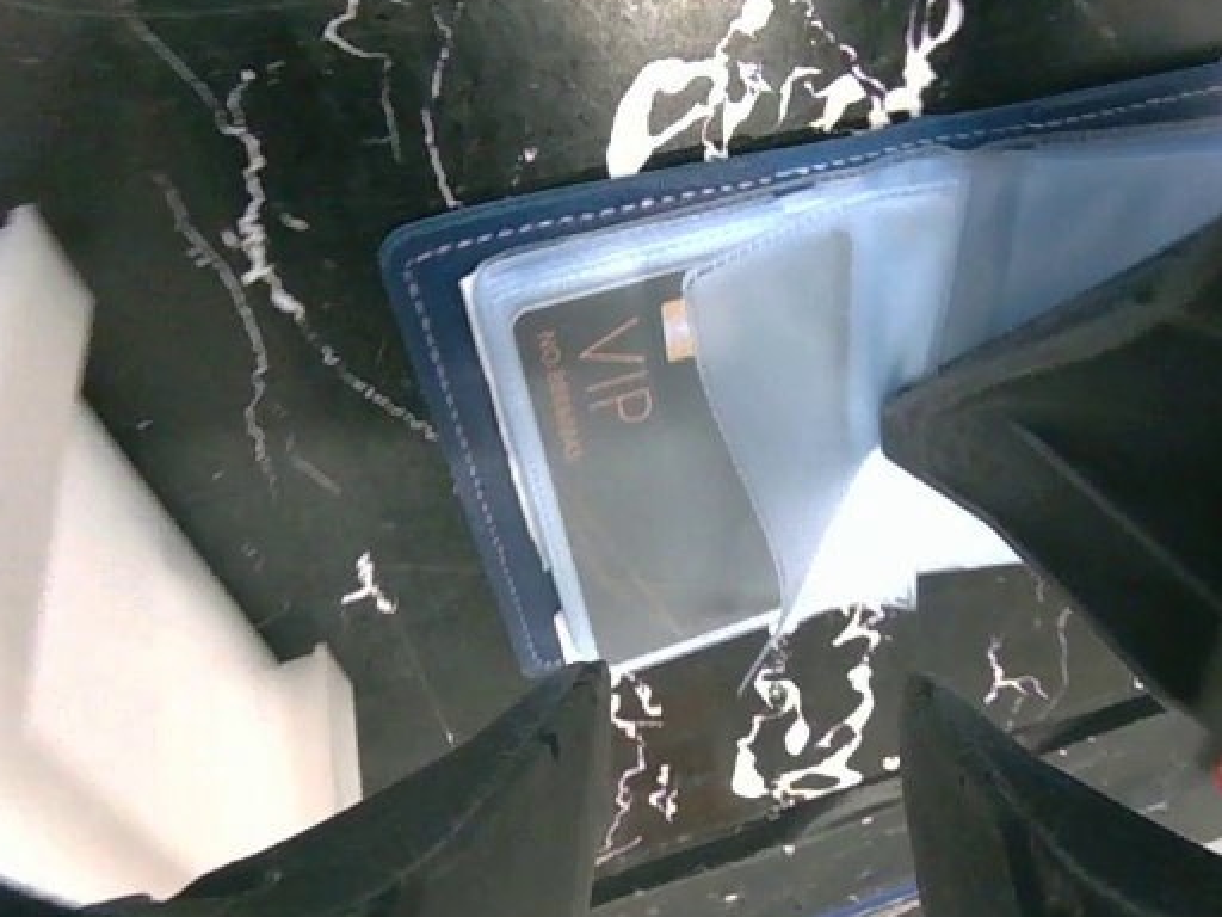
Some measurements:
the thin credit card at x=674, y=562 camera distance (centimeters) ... 20.2
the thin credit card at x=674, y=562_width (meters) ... 0.031
